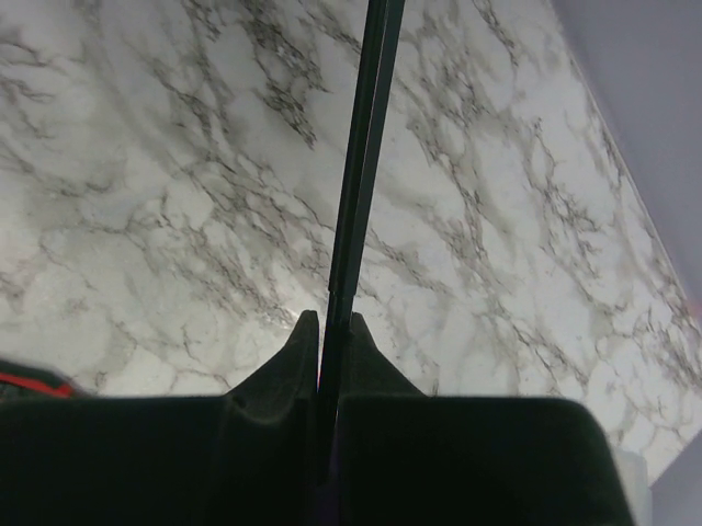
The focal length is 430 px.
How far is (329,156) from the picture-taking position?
1.322ft

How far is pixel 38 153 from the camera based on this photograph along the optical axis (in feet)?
1.080

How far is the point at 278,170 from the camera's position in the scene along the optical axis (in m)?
0.387

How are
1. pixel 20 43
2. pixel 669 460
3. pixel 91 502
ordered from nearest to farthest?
pixel 91 502 < pixel 20 43 < pixel 669 460

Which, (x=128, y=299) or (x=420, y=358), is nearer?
(x=128, y=299)

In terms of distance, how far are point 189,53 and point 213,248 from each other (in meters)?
0.167

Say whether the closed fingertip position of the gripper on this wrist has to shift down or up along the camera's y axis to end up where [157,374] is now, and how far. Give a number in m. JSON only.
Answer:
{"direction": "down", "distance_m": 0.071}

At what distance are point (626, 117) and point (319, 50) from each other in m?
0.367

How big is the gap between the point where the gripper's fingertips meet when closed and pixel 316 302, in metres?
0.251

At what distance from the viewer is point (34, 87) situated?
0.328m

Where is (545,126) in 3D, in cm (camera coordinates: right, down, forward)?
(21.6, -15.6, 48.1)

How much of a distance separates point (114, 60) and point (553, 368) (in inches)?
20.66

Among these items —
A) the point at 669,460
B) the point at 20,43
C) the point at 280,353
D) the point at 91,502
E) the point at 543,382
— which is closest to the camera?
the point at 91,502

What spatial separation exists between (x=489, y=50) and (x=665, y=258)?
343 millimetres

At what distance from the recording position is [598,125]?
50.6cm

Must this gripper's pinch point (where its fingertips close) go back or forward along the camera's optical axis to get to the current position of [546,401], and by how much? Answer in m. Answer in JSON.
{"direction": "back", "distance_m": 0.114}

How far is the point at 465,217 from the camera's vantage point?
17.64 inches

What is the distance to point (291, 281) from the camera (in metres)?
0.391

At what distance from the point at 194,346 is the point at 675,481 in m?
0.610

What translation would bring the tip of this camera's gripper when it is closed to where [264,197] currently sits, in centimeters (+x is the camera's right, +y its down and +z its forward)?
(-7.3, -8.0, 23.5)

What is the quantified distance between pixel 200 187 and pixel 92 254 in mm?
100

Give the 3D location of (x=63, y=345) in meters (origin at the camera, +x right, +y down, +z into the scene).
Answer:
(-0.228, 0.063, 0.334)

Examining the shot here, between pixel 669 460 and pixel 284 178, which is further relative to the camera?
pixel 669 460

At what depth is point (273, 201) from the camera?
1.267 feet

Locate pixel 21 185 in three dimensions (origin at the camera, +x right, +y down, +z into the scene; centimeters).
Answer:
(-25.5, -6.1, 32.6)

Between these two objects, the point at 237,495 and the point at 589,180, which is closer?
the point at 237,495

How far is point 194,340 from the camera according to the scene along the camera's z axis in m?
0.365
